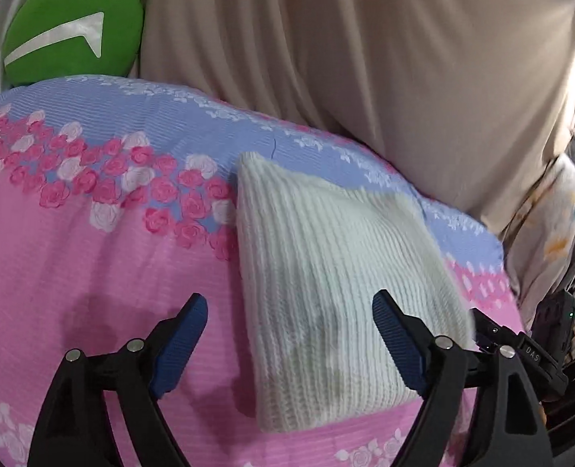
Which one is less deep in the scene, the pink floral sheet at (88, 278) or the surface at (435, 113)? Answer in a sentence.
It looks like the pink floral sheet at (88, 278) is nearer.
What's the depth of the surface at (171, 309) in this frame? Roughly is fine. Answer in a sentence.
That's 156 millimetres.
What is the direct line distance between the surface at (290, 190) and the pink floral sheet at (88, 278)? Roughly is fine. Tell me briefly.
approx 177 millimetres
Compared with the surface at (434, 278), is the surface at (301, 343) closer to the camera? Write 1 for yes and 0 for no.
1
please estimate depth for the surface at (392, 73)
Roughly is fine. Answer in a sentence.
It's about 340 millimetres away.
